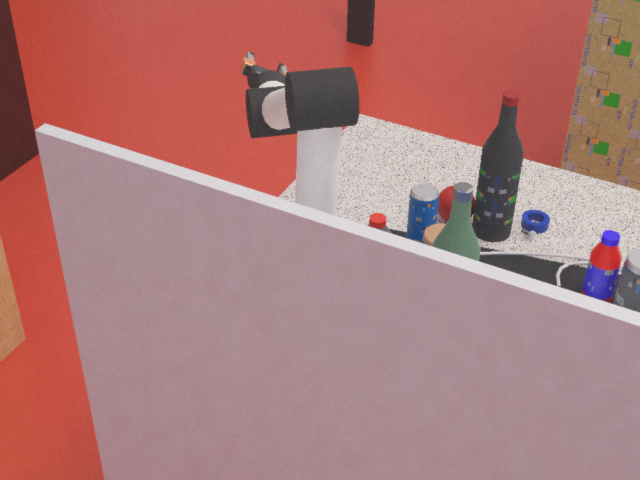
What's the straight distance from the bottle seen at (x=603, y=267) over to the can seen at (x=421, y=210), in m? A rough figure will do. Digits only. 0.3
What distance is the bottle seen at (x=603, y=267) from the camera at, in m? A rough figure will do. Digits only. 1.7
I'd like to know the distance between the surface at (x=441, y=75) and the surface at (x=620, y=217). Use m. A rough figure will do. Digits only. 2.0
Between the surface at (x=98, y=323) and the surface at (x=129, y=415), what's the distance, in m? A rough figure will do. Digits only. 0.2
